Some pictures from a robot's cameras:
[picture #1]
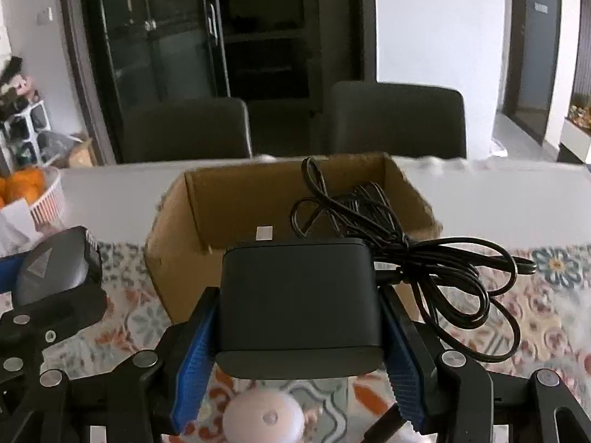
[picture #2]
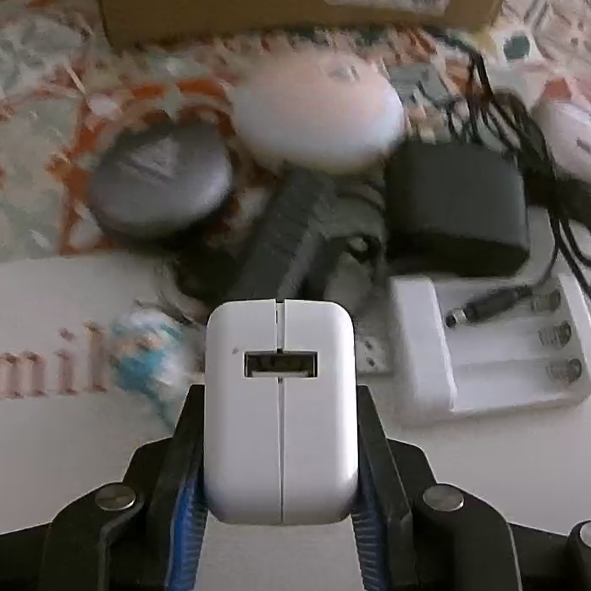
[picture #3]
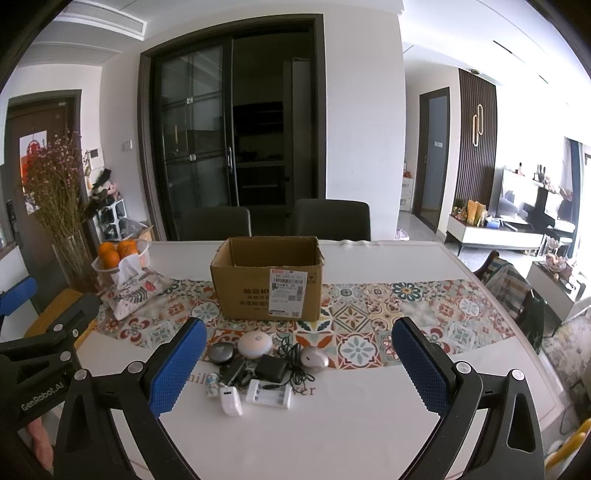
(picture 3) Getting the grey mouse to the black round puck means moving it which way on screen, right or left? left
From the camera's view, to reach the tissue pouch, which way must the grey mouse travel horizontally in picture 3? left
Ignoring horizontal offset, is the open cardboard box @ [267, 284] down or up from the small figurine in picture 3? up
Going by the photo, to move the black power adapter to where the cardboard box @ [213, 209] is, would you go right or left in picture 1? left
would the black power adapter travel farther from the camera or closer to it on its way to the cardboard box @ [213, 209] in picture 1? farther
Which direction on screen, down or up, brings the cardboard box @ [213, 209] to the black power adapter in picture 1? down
